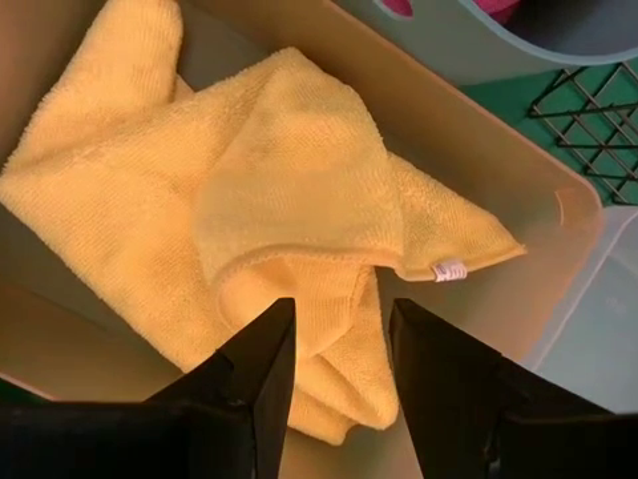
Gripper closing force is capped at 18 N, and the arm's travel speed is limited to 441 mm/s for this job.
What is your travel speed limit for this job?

441 mm/s

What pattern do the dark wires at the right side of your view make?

A criss-cross grid

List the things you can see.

A yellow cloth with a small tag, a plastic bin, a grey container with something pink in it, a dark wire grid, a pale translucent container, a green surface and black gripper fingers.

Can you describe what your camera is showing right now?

My black gripper fingers are over a plastic bin with a crumpled yellow cloth in it, and there are other containers and a dark wire grid off to the right.

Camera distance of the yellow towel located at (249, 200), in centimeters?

17.3 centimeters

